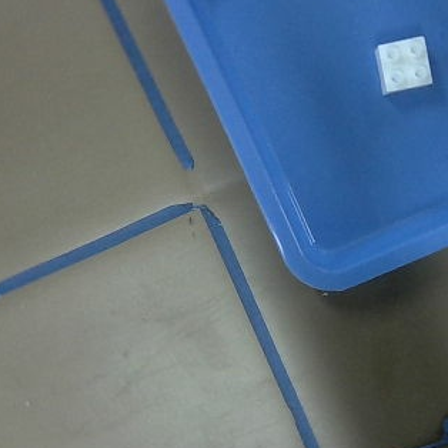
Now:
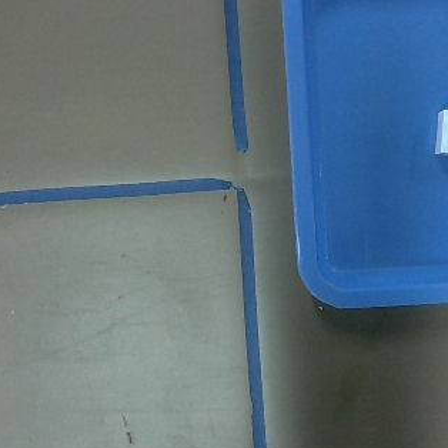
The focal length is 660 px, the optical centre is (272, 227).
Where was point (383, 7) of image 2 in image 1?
out of view
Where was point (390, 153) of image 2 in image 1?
[337, 114]
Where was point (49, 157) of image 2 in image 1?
[4, 242]
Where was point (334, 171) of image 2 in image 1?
[288, 154]
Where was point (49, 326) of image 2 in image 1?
[67, 405]
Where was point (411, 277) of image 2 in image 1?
[403, 232]
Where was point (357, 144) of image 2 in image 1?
[301, 118]
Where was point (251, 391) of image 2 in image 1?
[286, 399]
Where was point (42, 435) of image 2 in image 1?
out of view
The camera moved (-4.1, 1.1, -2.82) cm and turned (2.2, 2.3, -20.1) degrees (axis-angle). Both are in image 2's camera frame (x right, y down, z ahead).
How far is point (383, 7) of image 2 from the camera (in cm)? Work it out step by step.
Same point in image 1: out of view, so can't triangulate
Depth ≈ 50.4 cm
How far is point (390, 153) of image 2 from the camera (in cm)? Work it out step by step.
Same point in image 1: (337, 114)
Lens distortion: small
Without the rotation = (337, 114) rotated by (-2.2, -2.3, 20.1) degrees = (341, 164)
Parallax in x = 341 - 390 = -49 px
Pixels from centre = 341 - 272 = 69 px
Depth = (focal length · move right - pixels from centre · move ahead) / parallax = (660 · (-4.1) - 69 · (-2.82)) / (-49) = (-2706 - (-194.58)) / (-49) = -2511.42 / (-49) = 51.3 cm
